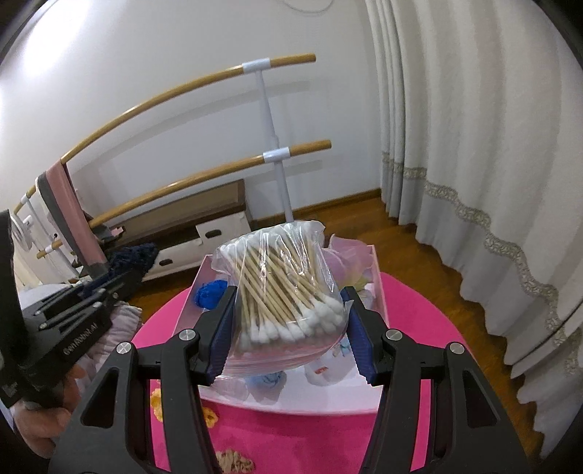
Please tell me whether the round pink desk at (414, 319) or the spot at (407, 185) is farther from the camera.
spot at (407, 185)

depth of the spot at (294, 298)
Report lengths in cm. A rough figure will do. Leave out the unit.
10

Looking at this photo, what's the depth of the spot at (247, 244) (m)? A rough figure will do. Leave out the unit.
0.13

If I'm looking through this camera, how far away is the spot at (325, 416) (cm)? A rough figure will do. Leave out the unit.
20

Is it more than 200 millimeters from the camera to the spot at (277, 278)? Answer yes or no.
no

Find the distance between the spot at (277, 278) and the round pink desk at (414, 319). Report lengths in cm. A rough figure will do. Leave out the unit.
26

